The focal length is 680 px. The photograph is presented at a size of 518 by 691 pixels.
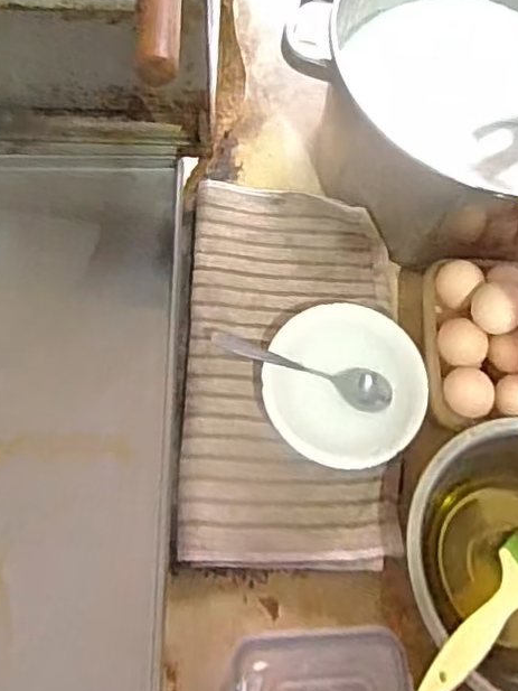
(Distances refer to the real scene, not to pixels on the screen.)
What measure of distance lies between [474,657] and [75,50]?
1.838 feet

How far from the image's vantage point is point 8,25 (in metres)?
0.513

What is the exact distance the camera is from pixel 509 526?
62.9cm

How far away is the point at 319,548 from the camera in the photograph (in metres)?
0.605

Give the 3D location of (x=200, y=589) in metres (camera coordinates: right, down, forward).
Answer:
(-0.048, 0.188, 0.606)

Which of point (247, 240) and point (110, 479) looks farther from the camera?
point (247, 240)

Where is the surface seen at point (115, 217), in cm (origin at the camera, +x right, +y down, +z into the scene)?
(-14.2, -12.8, 65.8)

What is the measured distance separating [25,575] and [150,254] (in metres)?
0.275

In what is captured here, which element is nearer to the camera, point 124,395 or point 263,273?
point 124,395

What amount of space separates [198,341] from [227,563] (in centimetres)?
18.3

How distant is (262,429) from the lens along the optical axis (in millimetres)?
633

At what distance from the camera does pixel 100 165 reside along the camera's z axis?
686mm

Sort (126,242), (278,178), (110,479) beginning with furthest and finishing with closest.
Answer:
1. (278,178)
2. (126,242)
3. (110,479)

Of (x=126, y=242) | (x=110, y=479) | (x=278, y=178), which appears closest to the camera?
(x=110, y=479)

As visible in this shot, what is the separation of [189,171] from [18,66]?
227 millimetres

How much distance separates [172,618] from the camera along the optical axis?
59.9cm

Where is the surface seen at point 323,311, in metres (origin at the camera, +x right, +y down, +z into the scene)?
(0.058, -0.034, 0.623)

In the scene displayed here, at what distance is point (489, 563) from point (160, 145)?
48.9 centimetres

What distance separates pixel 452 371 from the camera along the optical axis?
23.93 inches

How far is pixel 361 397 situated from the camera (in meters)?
0.610

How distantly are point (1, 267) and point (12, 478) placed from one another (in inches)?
7.74

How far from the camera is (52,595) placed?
1.831 ft

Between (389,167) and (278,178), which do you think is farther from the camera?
(278,178)
